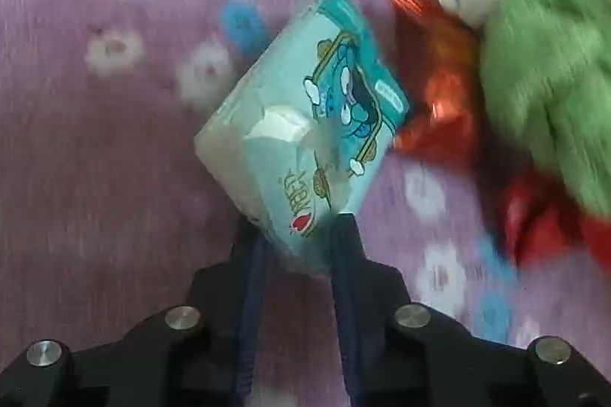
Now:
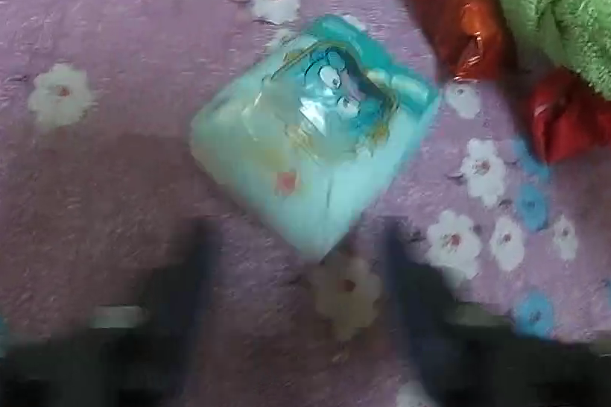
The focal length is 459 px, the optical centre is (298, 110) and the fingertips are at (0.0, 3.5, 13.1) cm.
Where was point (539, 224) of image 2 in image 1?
[499, 335]
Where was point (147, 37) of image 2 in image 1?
[57, 128]
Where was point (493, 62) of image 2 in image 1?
[464, 146]
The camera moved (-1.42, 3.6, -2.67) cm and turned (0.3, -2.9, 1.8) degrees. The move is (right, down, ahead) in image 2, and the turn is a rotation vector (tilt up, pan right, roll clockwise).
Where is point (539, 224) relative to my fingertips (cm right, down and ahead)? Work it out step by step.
Match in image 1: (499, 335)
Lens distortion: too large to triangulate
Estimated depth ≈ 16.7 cm
Right of the camera ≈ 10.0 cm
Down from the camera ≈ 4.7 cm
From the fingertips = (right, down, depth) - fingertips = (10.0, 4.7, 16.7) - (0.0, 3.5, 13.1) = (10.0, 1.2, 3.6) cm
Between the fingers? no
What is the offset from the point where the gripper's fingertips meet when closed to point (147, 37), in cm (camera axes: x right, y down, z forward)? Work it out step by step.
Match in image 1: (57, 128)
Lens distortion: large, but it mostly cancels out here
With the camera's turn undone = (57, 128) rotated by (-0.3, 2.9, -1.8) degrees = (87, 137)
Parallax in y = 137 - 37 = 100 px
Pixels from centre = 137 - 110 = 27 px
Depth = (focal length * move down - pixels from centre * move ahead) / parallax = (459 * 3.6 - 27 * (-2.67)) / 100 = (1652.4 - (-72.09)) / 100 = 1724.49 / 100 = 17.2 cm
Right of the camera ≈ -5.9 cm
Down from the camera ≈ -2.8 cm
From the fingertips = (right, down, depth) - fingertips = (-5.9, -2.8, 17.2) - (0.0, 3.5, 13.1) = (-5.9, -6.3, 4.1) cm
Between the fingers? no
